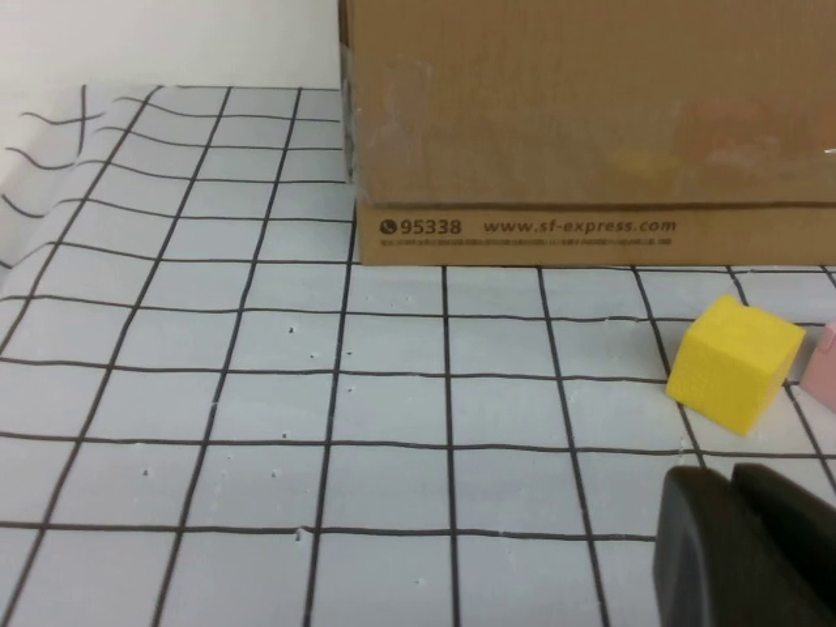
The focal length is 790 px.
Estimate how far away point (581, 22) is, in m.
0.324
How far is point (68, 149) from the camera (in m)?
0.530
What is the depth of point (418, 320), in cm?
38.1
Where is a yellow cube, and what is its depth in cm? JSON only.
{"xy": [734, 362], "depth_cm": 31.2}
